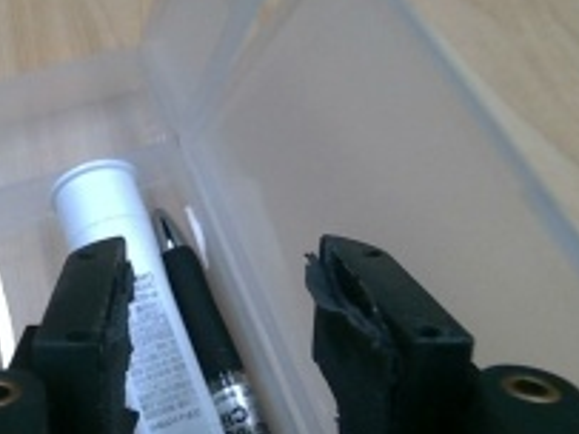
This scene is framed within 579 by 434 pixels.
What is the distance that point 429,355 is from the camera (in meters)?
0.073

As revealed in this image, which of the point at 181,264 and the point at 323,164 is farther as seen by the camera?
the point at 323,164

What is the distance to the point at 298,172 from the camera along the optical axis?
0.663 ft

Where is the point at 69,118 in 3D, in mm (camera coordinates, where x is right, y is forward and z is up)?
(-74, 202, 34)

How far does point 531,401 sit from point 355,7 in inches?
7.92

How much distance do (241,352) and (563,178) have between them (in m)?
0.117

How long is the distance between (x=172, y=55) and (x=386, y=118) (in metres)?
0.074

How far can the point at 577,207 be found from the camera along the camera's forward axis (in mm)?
208

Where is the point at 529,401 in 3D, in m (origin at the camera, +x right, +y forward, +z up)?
(0.025, 0.070, -0.019)

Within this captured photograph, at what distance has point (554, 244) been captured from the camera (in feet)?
0.656

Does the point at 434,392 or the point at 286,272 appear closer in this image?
the point at 434,392

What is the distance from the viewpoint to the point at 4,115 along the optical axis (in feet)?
0.653

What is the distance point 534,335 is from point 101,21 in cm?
17.8

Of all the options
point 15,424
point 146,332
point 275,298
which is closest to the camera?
point 15,424

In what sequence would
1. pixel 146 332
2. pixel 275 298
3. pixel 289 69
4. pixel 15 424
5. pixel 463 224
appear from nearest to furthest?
pixel 15 424 → pixel 146 332 → pixel 275 298 → pixel 463 224 → pixel 289 69

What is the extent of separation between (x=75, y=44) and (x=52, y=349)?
0.180m

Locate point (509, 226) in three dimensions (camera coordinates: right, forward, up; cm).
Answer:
(6.4, 20.1, -0.3)

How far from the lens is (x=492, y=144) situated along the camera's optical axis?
8.54 inches

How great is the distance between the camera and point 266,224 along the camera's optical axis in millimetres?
191

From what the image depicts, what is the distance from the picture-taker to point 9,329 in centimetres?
16.2

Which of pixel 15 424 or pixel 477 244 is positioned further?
pixel 477 244

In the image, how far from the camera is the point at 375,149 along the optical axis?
8.30 inches

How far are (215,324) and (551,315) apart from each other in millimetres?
94
